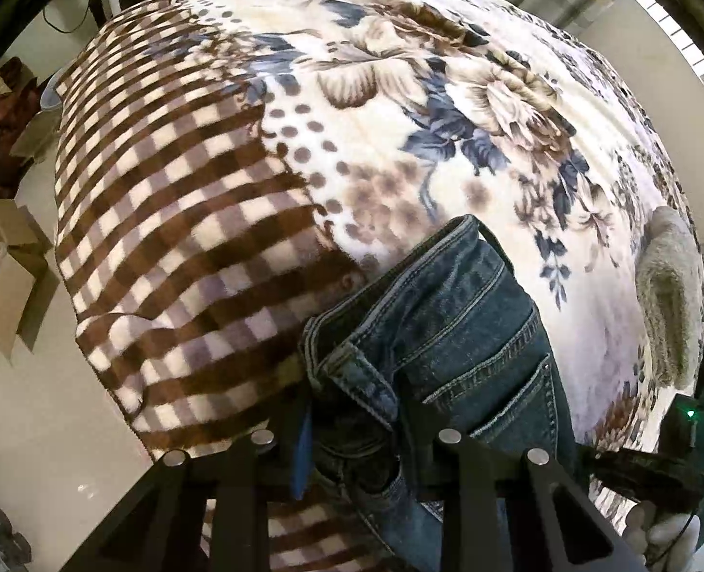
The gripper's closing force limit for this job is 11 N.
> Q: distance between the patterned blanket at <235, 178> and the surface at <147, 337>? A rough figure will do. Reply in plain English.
Around 13 cm.
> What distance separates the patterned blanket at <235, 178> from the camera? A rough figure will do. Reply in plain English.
Roughly 20 cm from the viewpoint.
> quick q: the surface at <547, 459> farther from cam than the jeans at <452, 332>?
No.
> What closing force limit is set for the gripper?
11 N
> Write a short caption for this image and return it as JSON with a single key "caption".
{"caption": "A robot gripper reaching over clothing on a bed"}
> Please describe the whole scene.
A pair of dark blue jeans lies on a bed covered with a blanket that is part brown and cream check and part floral. Black gripper jaws come in from the bottom edge, and a fuzzy folded cloth sits at the right. Part of a pale floor with some cardboard shows at the left.
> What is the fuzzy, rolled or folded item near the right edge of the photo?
It looks like a folded greyish towel or similar soft cloth.
